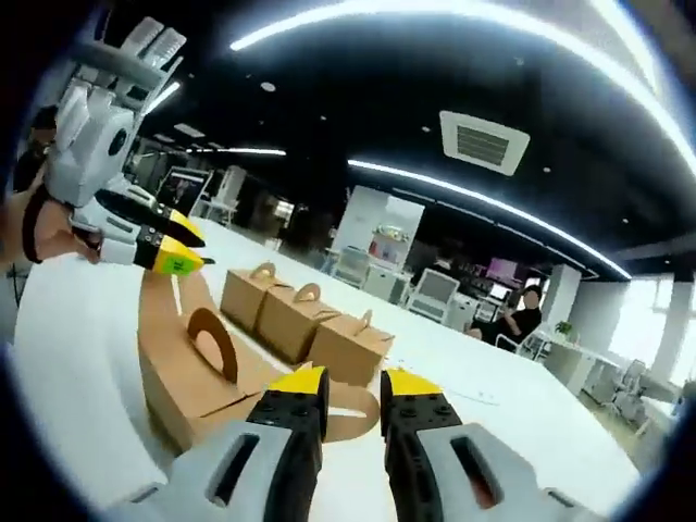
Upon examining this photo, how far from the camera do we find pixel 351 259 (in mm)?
3392

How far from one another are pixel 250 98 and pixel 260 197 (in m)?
2.792

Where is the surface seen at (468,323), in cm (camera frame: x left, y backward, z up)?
(-142.9, -254.6, -76.9)

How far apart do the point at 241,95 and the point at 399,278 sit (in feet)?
12.172

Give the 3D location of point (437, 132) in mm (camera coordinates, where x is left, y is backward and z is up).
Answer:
(-964, -2208, 1497)

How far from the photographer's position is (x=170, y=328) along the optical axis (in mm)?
140

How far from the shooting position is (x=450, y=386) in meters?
0.390

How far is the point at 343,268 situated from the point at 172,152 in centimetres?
548.5

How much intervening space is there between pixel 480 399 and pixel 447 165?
3231 mm

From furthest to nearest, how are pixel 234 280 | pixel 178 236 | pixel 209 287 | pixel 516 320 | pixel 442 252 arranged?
pixel 442 252
pixel 516 320
pixel 209 287
pixel 234 280
pixel 178 236

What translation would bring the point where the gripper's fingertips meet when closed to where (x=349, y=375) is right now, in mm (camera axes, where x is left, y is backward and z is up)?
(17, -152, -97)

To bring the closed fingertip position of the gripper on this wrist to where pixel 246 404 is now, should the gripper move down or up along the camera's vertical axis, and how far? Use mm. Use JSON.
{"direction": "down", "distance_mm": 33}

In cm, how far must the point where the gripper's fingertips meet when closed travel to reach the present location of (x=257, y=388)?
8.3

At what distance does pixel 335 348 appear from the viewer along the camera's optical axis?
0.290m

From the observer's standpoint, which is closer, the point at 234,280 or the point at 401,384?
the point at 401,384

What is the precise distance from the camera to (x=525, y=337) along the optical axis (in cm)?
167.4

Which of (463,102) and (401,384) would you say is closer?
(401,384)

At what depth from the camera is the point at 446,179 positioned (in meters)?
3.384

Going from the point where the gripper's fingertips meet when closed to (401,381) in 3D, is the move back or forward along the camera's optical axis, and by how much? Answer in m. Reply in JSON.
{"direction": "back", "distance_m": 0.035}

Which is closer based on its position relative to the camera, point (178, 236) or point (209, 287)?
point (178, 236)

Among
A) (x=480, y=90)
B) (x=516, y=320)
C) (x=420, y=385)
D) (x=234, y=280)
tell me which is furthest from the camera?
(x=516, y=320)

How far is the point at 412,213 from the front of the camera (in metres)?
4.124

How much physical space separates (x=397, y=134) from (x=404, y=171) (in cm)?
112.0

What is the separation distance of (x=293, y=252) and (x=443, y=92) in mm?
4450

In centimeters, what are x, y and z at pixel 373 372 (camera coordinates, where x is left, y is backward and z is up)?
(-2.5, -27.0, -14.2)

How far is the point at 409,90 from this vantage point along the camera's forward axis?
169.1cm

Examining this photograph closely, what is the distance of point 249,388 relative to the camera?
0.125 metres
